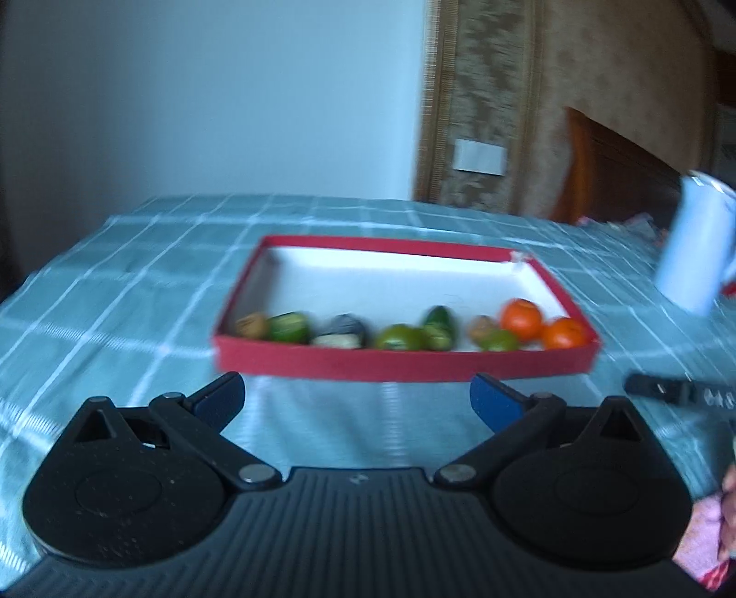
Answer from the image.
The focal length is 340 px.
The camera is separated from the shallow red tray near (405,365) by 22.7 centimetres.
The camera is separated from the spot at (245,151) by 77.4 centimetres.
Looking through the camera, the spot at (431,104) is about 76.7 centimetres away.
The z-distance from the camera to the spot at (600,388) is 23.4 centimetres.
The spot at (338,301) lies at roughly 32.4 centimetres from the camera.
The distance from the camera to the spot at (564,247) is 54.6 centimetres.
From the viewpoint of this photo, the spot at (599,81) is 93.0 centimetres away.
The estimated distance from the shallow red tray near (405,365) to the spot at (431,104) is 77.1 centimetres.
